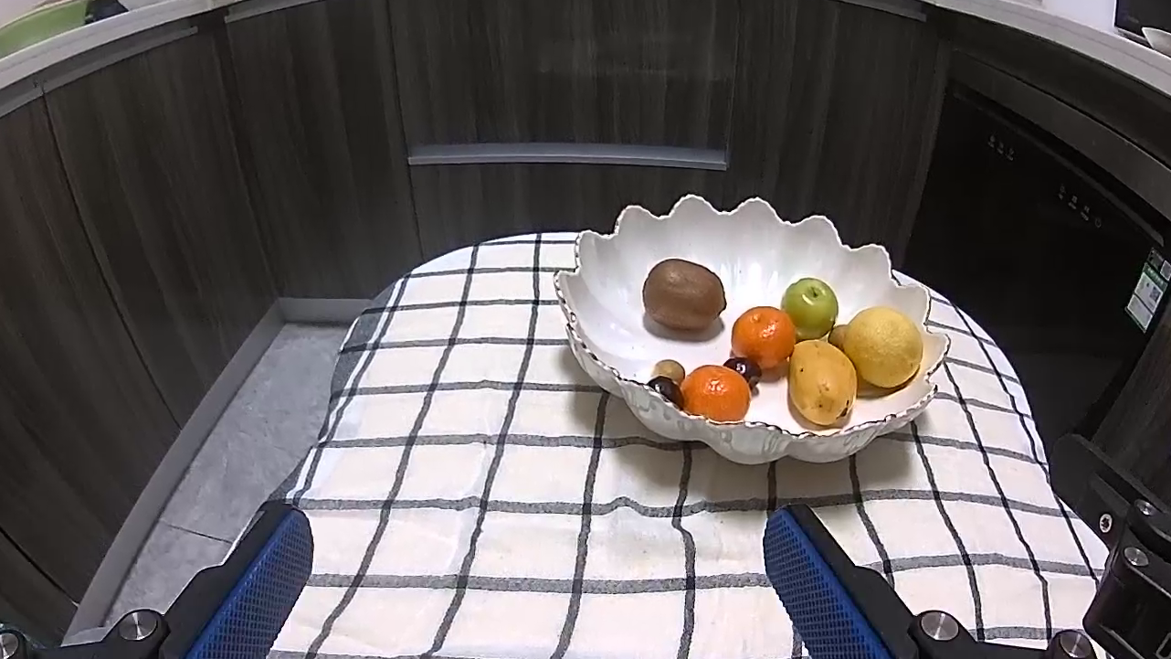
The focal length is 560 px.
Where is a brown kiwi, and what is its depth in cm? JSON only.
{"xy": [684, 296], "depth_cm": 40.3}
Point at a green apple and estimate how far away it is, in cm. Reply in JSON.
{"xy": [810, 307], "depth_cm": 38.7}
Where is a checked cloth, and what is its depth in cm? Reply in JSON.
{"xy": [509, 607], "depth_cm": 26.5}
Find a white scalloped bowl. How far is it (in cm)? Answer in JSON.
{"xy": [609, 278], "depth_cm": 43.9}
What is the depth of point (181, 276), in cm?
88.1
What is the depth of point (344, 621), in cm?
25.6
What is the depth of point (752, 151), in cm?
90.8
